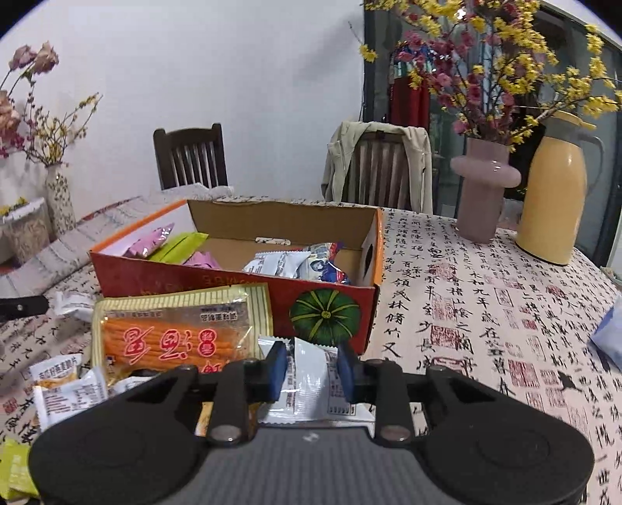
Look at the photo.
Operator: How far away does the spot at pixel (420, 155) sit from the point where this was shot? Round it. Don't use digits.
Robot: one hundred eighteen centimetres
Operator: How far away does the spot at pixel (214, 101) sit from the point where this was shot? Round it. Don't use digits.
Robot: one hundred thirteen centimetres
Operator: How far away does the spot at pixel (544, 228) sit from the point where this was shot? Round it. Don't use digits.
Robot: forty-three centimetres
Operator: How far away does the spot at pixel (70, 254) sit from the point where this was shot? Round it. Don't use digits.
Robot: forty-two centimetres
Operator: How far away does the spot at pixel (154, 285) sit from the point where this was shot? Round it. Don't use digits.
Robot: twenty-six centimetres
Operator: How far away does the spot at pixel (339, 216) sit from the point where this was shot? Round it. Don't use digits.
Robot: forty-two centimetres
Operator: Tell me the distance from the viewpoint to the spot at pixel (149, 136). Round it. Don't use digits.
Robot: eighty-four centimetres
